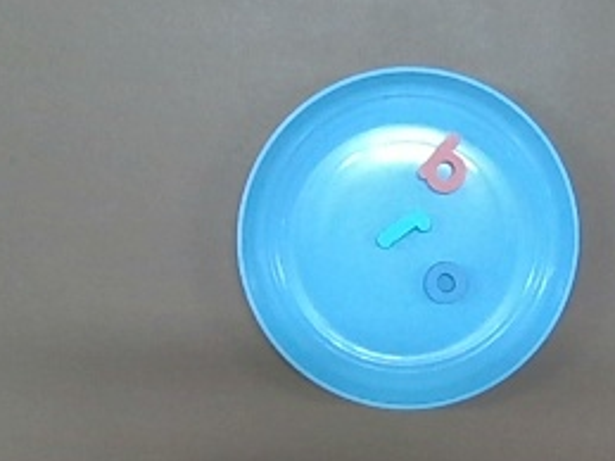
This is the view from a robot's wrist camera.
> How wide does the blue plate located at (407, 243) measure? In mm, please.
197 mm.
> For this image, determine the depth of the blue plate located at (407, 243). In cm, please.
55.1 cm.
